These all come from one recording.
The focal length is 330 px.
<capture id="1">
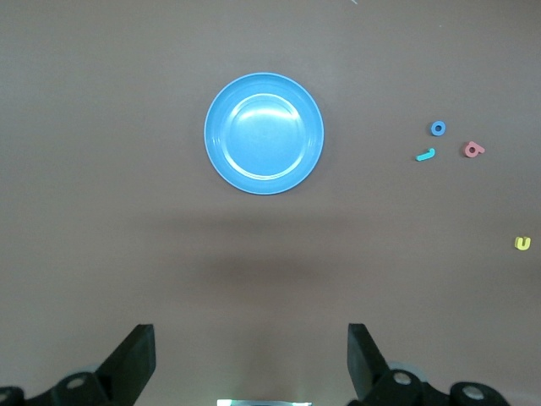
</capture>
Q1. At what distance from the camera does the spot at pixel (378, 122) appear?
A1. 56.6 centimetres

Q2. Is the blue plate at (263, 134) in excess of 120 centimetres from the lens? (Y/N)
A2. N

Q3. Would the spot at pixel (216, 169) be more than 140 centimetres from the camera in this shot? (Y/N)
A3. N

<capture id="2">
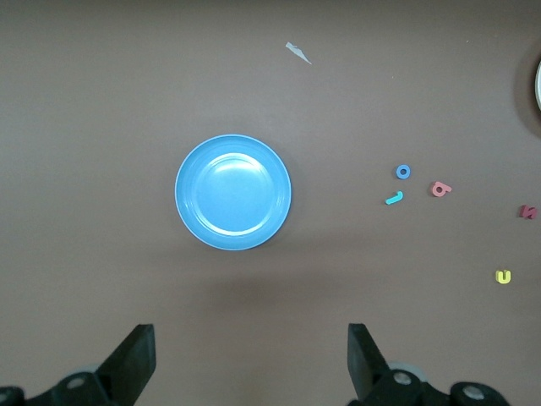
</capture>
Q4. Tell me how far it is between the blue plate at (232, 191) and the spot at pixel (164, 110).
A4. 18.1 centimetres

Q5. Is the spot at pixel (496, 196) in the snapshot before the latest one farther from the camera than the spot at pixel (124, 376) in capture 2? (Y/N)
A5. Y

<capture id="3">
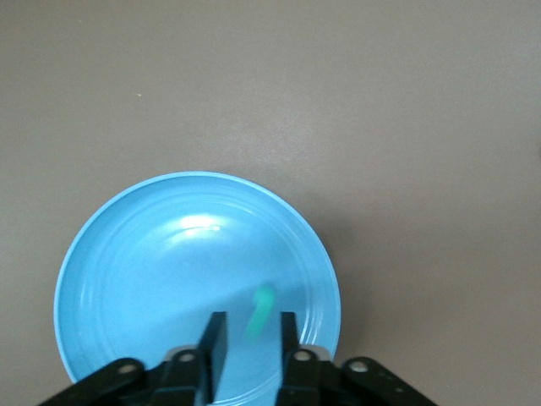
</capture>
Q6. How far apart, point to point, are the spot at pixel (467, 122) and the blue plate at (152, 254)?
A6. 26.0 centimetres

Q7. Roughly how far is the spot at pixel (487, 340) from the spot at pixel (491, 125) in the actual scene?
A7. 16.9 centimetres

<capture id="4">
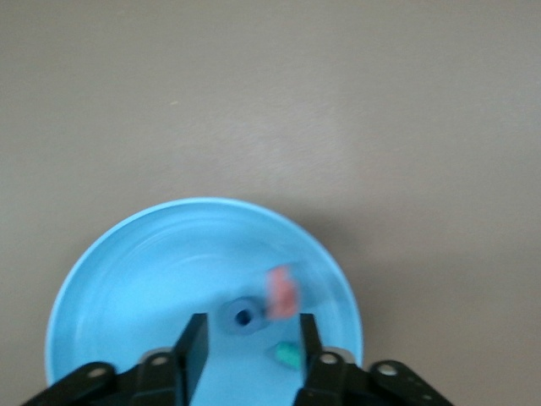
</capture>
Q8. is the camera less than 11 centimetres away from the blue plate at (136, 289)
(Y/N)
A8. N

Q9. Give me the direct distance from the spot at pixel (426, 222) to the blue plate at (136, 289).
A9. 21.0 centimetres

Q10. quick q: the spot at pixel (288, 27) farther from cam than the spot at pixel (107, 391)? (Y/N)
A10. Y

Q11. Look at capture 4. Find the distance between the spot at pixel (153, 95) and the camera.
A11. 22.4 centimetres

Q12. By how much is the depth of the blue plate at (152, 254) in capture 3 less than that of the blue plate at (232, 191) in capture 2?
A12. 33.4 centimetres

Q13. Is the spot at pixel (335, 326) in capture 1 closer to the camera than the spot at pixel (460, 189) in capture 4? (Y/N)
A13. N

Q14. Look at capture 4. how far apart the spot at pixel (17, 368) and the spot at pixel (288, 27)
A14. 30.4 centimetres

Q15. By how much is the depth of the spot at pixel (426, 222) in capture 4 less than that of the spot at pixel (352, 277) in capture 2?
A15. 36.5 centimetres

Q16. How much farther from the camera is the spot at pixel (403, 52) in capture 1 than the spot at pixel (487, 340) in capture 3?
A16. 28.5 centimetres

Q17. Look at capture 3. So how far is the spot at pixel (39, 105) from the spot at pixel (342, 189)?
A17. 23.7 centimetres

